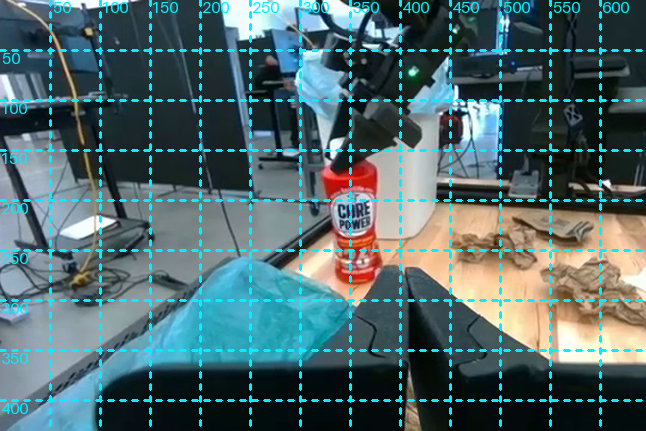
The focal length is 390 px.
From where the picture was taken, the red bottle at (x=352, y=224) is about 46.7cm away.
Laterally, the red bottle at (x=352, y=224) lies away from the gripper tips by 3.9cm left.
